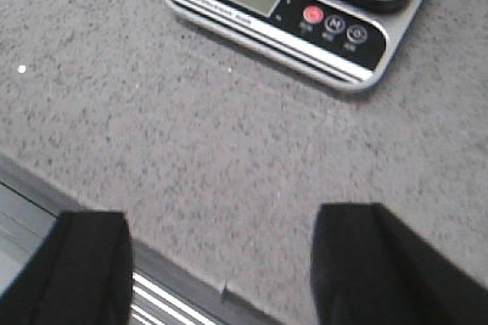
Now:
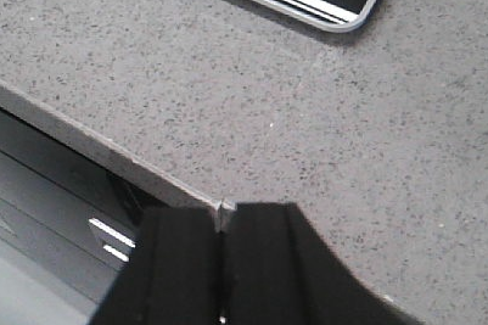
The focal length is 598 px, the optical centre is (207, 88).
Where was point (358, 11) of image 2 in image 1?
[373, 67]
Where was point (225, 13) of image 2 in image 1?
[229, 63]
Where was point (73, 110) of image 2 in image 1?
[66, 176]
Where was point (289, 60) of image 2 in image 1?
[297, 118]
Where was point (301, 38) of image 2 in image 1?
[311, 92]
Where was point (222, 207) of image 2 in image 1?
[226, 290]
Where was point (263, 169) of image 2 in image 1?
[270, 246]
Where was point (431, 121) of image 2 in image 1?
[450, 190]
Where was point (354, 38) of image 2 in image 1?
[368, 93]
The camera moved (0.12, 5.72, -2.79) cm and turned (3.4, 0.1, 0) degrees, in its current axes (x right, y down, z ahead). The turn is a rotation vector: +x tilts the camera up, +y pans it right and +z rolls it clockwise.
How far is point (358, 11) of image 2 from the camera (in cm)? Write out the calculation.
In image 1: (373, 67)
Lens distortion: small
Corrected for the turn = (373, 67) rotated by (-3.4, -0.1, 0) degrees = (372, 102)
Shift in y = 102 - 11 = 91 px
Pixels from centre = 102 - 88 = 14 px
Depth = (focal length * move down - pixels from centre * move ahead) / shift = (598 * 5.72 - 14 * (-2.79)) / 91 = (3420.56 - (-39.06)) / 91 = 3459.62 / 91 = 38.0 cm
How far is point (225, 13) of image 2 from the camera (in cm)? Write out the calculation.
In image 1: (229, 63)
Lens distortion: small
Corrected for the turn = (229, 63) rotated by (-3.4, -0.1, 0) degrees = (228, 99)
Shift in y = 99 - 13 = 86 px
Pixels from centre = 99 - 88 = 11 px
Depth = (focal length * move down - pixels from centre * move ahead) / shift = (598 * 5.72 - 11 * (-2.79)) / 86 = (3420.56 - (-30.69)) / 86 = 3451.25 / 86 = 40.1 cm
